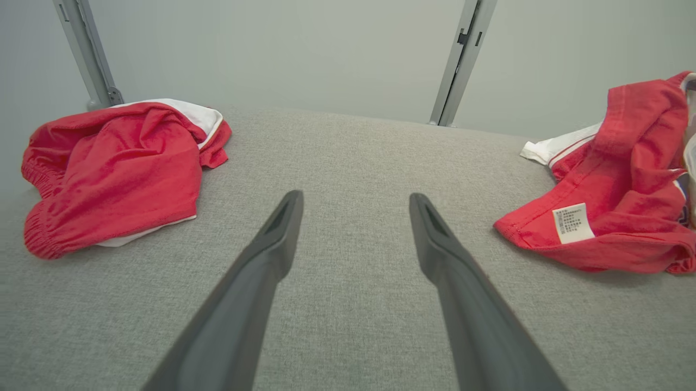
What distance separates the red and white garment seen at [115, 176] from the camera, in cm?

The red and white garment seen at [115, 176] sits about 20.3 cm away.

